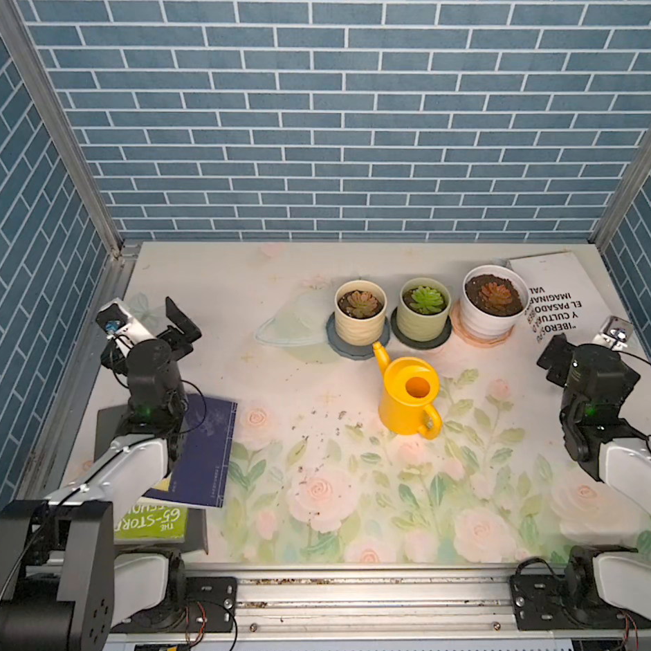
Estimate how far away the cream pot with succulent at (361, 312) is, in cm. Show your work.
Actual span ≈ 13.9 cm
Edges: (361, 277), (361, 346)
Span in pixels = 346 - 277 = 69 px
Focal length ≈ 510 px
Depth = focal length · actual span / span in pixels = 510 · 13.9 / 69 = 102.7 cm
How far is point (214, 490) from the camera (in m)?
0.801
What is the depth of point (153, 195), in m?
1.158
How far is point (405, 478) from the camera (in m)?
0.879
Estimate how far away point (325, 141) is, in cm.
105.4
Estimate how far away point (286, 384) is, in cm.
99.2
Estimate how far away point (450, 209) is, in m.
1.199
